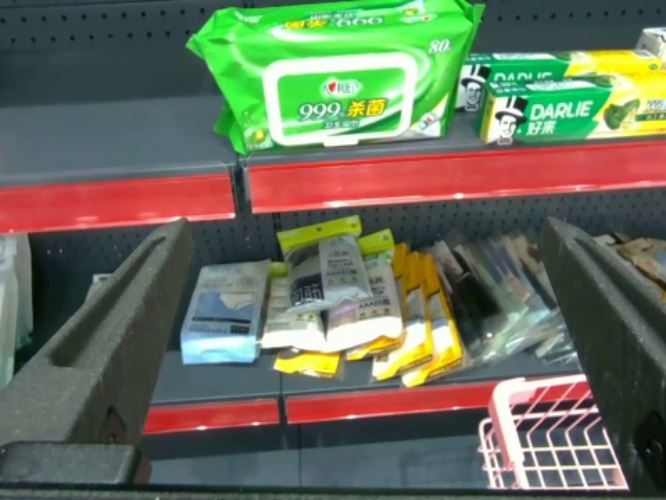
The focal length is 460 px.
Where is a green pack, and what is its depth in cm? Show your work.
Location: (335, 71)
Edges: (216, 82), (460, 67)
Size in pixels = √((460 − 216)² + (82 − 67)²) = 244 px
Actual size ≈ 18.2 cm
Distance = focal length × actual size / size in pixels = 460 × 18.2 / 244 = 34.3 cm
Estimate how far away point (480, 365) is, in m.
0.655
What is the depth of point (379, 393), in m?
0.653
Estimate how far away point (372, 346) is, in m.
0.668
